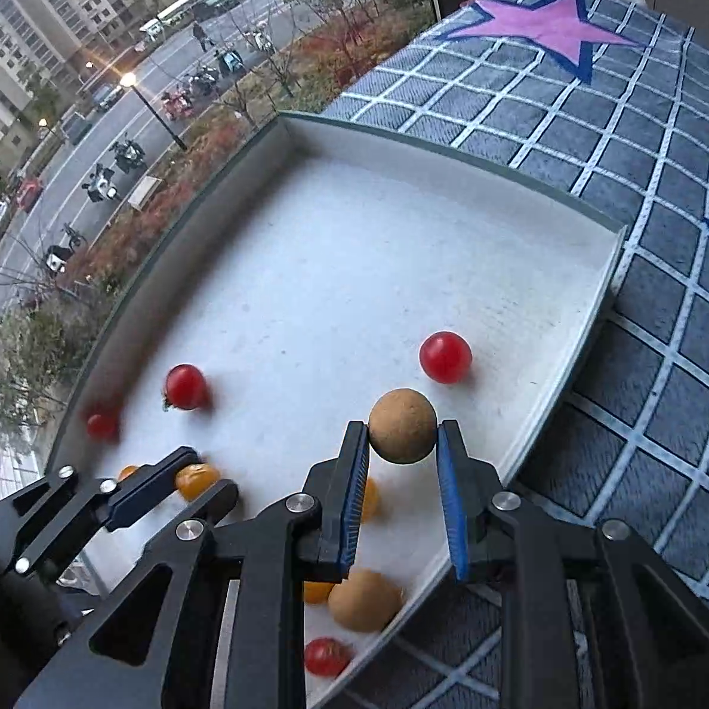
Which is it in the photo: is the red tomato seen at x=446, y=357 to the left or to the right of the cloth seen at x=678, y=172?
left

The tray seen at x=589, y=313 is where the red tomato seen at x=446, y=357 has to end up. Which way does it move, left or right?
right

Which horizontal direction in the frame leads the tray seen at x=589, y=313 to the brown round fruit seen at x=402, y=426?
left

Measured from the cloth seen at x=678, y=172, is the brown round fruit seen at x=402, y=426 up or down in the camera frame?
down

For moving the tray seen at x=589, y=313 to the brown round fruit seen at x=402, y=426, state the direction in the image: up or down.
down

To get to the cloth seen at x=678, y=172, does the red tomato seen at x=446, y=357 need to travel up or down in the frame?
up

